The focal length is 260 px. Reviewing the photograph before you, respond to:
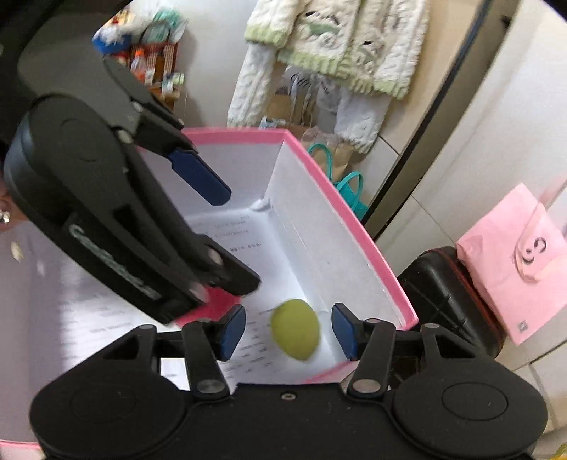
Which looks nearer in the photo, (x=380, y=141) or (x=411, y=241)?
(x=411, y=241)

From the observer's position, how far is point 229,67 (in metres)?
1.087

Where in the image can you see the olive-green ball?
(295, 329)

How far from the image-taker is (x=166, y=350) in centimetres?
8.3

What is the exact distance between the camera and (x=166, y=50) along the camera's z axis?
0.785 meters

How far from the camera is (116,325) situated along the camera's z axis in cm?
18.8

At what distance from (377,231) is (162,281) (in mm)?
1057

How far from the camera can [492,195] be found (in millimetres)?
554

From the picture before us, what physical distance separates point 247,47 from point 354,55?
0.708 metres

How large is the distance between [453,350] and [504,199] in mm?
639

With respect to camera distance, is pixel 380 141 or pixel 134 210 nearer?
pixel 134 210

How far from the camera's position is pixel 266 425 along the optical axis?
0.149 ft

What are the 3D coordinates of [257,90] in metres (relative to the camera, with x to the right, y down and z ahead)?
(-0.098, -0.511, 0.721)

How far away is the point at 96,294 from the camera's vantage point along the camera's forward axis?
0.195 metres

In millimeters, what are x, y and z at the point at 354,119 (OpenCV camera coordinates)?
(257, -511, 911)

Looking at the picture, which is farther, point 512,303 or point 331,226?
point 512,303

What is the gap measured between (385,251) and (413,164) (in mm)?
357

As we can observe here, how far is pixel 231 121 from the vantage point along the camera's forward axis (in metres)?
0.813
